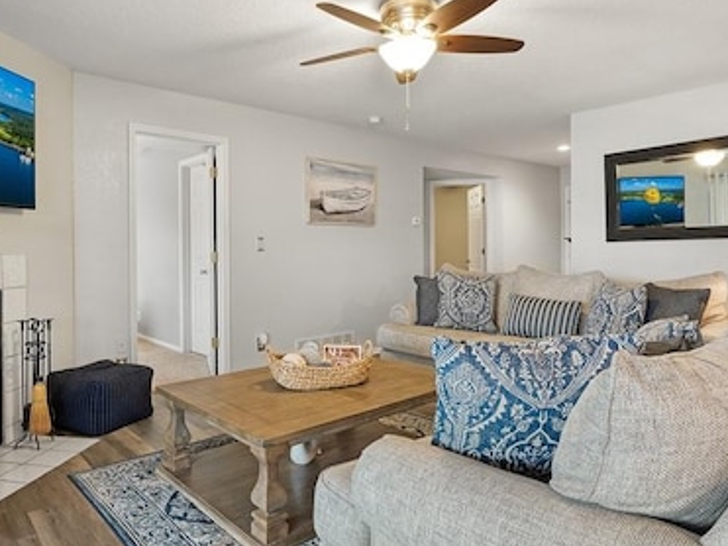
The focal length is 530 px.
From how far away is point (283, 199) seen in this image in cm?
475

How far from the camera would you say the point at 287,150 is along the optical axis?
15.6 feet

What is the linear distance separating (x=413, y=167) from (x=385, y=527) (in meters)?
5.08

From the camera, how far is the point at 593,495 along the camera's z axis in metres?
0.96

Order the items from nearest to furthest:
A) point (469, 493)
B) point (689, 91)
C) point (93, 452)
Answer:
point (469, 493)
point (93, 452)
point (689, 91)

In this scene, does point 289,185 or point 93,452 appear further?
point 289,185

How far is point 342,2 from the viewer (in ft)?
8.53

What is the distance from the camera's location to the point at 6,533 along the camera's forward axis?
1.98 m

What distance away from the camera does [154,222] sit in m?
6.22

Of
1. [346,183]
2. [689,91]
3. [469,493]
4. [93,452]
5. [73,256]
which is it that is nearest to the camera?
[469,493]

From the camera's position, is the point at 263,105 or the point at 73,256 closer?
the point at 73,256

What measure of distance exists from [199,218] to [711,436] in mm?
4949

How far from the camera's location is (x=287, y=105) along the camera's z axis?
175 inches

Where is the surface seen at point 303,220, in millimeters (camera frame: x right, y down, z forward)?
(-580, -485, 4902)

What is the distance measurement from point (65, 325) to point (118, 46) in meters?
1.83

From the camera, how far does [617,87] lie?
4.08 metres

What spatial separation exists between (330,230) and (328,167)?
60 cm

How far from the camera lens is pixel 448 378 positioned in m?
1.29

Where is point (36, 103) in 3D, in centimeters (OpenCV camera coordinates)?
(-205, -106, 318)

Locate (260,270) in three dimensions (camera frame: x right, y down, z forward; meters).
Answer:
(-0.92, -0.03, 4.59)

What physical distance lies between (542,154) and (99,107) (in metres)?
5.24

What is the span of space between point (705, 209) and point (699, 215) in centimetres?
6

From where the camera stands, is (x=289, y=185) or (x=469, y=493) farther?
(x=289, y=185)
